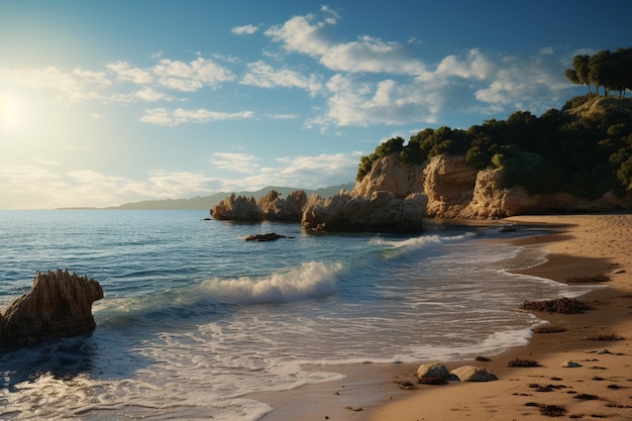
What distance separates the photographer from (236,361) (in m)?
8.23

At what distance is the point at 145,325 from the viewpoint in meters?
11.2

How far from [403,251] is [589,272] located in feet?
40.2

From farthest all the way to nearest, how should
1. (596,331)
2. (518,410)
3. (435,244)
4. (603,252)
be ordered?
(435,244) > (603,252) > (596,331) > (518,410)

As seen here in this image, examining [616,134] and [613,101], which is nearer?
[616,134]

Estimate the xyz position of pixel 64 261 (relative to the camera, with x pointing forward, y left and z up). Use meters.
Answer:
(25.70, 15.69, -3.21)

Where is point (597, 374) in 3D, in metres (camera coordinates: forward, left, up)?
(6.37, -4.34, -2.52)

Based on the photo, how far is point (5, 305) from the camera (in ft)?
43.0

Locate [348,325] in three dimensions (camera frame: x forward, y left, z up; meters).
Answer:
(10.95, -0.87, -3.06)

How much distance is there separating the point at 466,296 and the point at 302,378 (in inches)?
342

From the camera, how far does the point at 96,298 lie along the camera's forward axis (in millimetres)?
10391

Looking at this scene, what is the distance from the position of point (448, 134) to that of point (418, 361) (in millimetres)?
75298

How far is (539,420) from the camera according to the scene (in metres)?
4.83

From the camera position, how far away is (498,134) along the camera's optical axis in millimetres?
74688

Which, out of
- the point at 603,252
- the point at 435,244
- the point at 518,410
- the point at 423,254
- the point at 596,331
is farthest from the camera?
the point at 435,244

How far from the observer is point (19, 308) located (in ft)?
30.6

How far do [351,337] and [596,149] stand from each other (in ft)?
227

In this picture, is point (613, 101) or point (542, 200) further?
point (613, 101)

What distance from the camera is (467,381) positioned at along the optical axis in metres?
6.51

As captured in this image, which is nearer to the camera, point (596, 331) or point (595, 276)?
point (596, 331)

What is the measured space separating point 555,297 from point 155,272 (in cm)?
1759

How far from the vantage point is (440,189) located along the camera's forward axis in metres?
73.6

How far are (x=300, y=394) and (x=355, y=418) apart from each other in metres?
1.32
